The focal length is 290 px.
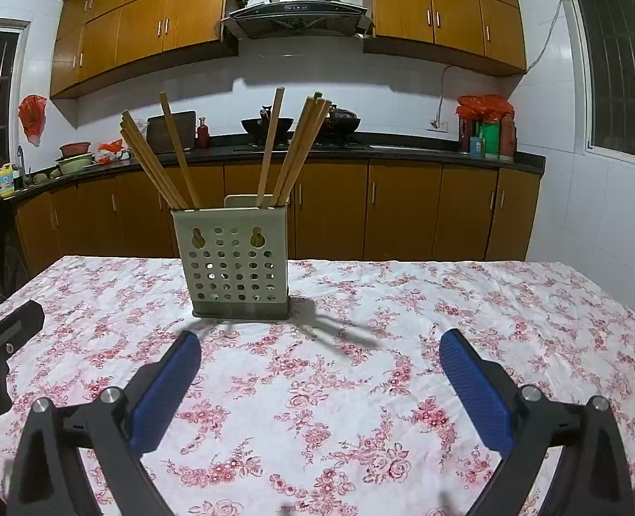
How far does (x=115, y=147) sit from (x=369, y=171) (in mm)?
1994

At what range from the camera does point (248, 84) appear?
1758 mm

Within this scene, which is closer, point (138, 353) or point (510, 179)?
point (138, 353)

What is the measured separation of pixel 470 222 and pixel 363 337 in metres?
1.53

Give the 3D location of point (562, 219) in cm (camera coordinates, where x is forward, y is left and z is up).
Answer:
(126.3, -146.1, 22.3)

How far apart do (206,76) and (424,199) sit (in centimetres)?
174.1

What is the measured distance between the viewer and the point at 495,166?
142.1 cm

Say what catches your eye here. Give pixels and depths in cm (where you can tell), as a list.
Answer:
- white tiled wall (605, 228)
- table (559, 323): 32.0 cm

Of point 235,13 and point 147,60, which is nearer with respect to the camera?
point 235,13

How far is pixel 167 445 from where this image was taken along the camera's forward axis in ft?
0.60

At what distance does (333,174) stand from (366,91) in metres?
0.84

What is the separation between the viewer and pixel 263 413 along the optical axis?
0.23m

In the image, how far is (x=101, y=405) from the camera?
0.06 meters

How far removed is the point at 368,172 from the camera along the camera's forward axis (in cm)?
145.8

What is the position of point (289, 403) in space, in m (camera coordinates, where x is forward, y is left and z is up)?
(0.240, 0.025, -0.132)

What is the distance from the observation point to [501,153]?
1676 mm

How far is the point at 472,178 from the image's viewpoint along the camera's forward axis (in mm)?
1454

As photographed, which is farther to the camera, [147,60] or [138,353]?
[147,60]
